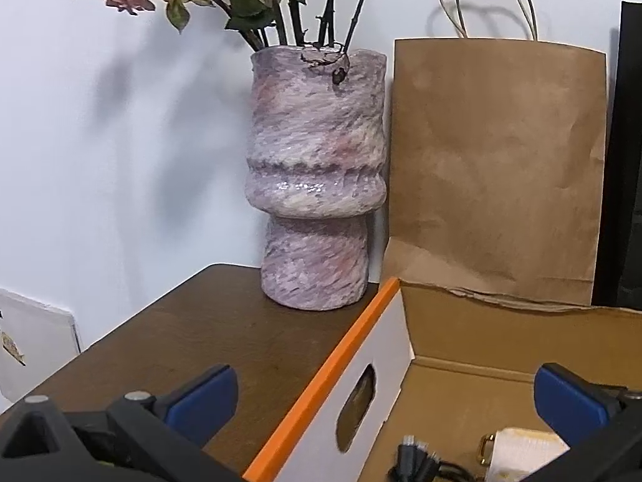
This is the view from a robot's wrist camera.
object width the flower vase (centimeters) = 13
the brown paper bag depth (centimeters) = 40
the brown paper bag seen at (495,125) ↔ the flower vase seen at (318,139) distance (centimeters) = 16
